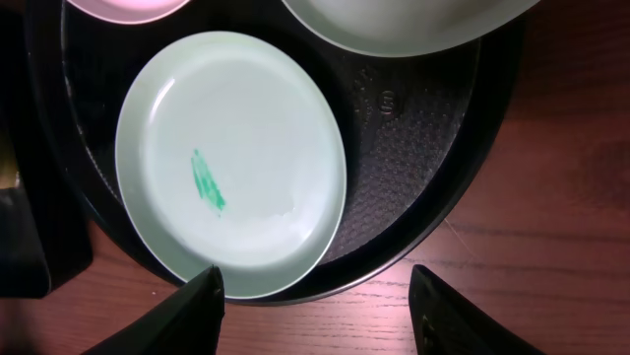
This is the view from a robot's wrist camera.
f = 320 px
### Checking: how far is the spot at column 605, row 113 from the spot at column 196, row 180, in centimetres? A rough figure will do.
roughly 26 centimetres

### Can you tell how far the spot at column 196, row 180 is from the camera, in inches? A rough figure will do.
roughly 10 inches

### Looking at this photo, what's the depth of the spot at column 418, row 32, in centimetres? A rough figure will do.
roughly 18 centimetres

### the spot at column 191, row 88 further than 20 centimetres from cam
yes

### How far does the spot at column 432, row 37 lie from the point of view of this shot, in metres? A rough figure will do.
roughly 0.18 metres

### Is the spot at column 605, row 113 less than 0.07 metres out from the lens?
no

